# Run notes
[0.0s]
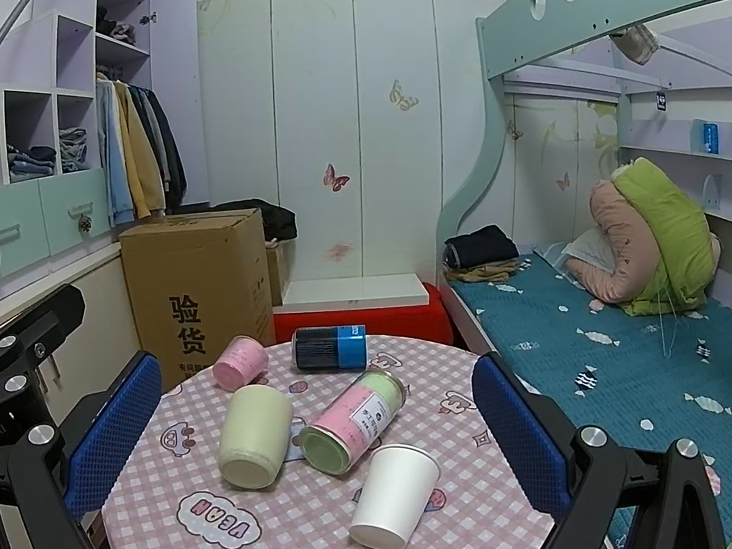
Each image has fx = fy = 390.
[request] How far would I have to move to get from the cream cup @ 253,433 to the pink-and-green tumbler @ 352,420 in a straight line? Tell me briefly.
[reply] Roughly 10.3cm in a straight line.
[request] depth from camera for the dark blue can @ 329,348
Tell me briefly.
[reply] 55.9cm, roughly.
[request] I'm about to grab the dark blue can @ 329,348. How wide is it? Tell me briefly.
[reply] Somewhere near 7.0cm.
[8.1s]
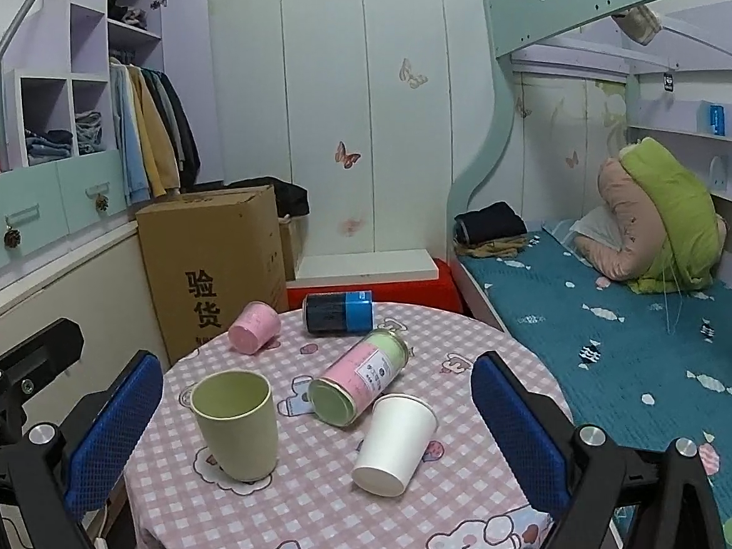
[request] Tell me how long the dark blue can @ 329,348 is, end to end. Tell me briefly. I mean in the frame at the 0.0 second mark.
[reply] Maybe 11.2cm.
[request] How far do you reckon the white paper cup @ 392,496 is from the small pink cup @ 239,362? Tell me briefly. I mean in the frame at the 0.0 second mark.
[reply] Looks like 31.6cm.
